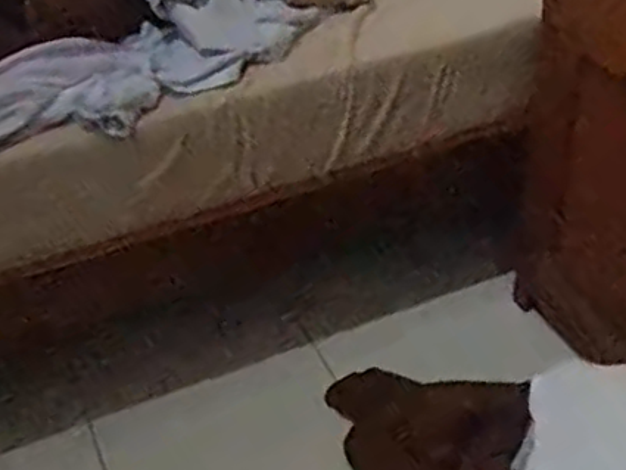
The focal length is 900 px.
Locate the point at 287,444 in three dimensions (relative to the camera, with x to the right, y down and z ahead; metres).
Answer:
(-0.038, 0.314, 1.370)

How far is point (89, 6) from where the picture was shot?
123.0cm

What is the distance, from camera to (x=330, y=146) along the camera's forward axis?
1.353 meters

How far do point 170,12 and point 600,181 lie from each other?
0.705 metres

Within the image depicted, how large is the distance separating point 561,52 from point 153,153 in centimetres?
59.6

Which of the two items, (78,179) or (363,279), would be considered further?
(363,279)

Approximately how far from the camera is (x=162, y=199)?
1278 mm

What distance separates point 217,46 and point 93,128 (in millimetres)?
234

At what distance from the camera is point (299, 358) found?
4.871ft

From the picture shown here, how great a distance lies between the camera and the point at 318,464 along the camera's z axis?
1347mm

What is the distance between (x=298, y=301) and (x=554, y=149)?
46.9 cm

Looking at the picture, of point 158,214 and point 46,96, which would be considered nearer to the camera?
point 46,96

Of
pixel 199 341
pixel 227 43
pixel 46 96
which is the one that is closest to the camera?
pixel 46 96

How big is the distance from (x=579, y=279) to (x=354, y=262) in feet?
1.229

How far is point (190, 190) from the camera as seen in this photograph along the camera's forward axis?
1290 mm

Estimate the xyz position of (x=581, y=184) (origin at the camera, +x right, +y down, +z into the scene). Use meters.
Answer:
(0.420, -0.079, 1.419)

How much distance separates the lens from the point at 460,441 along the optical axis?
1326mm

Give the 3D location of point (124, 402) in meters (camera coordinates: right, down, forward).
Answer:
(-0.291, 0.259, 1.399)

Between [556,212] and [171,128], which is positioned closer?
[171,128]

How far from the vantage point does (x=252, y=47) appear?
129.3cm

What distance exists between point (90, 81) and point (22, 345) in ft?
1.316

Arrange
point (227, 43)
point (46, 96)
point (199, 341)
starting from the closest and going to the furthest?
point (46, 96) < point (227, 43) < point (199, 341)

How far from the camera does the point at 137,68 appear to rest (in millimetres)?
1213
